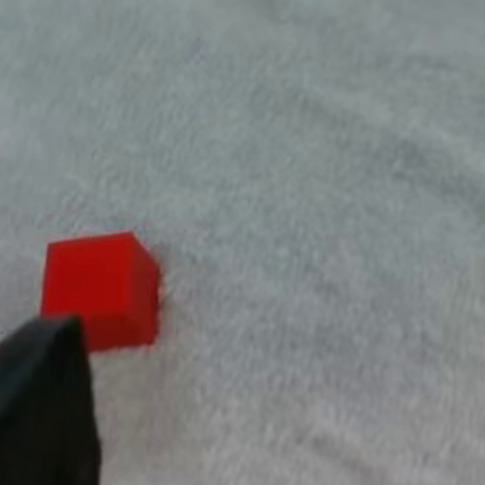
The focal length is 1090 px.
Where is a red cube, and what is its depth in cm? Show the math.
Location: (101, 281)
Edges: (44, 291), (158, 291)
Apparent size = 158 − 44 = 114 px
Physical size ≈ 5.2 cm
Depth = focal length × physical size ÷ apparent size = 1090 × 5.2 ÷ 114 = 49.7 cm
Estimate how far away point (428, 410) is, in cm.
45.9
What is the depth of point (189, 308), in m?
0.506
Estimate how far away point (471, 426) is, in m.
0.452
